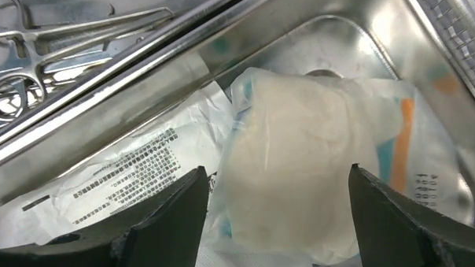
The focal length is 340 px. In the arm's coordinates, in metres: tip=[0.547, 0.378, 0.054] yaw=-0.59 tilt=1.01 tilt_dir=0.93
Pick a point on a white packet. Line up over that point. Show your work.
White packet: pixel (175, 145)
Spot straight below the gripper: (276, 175)
Error right in the image: about -0.049 m
Error up in the image: about 0.014 m
Image right, in the arm's axes = (cos(yaw), sin(yaw)) = (cos(-0.59), sin(-0.59)) = (0.831, -0.556)
Image up, in the arm's axes = (-sin(yaw), cos(yaw)) = (0.556, 0.831)
Move = error right * image right + error up * image up = -0.049 * (0.831, -0.556) + 0.014 * (0.556, 0.831) = (-0.033, 0.039) m
Goal = tip + move = (0.547, 0.378) + (-0.033, 0.039) = (0.514, 0.417) m
Distance to move = sqrt((-0.033)^2 + 0.039^2) = 0.051 m
Lined up to begin with (within 0.02 m)? 0.051 >= 0.02, so no
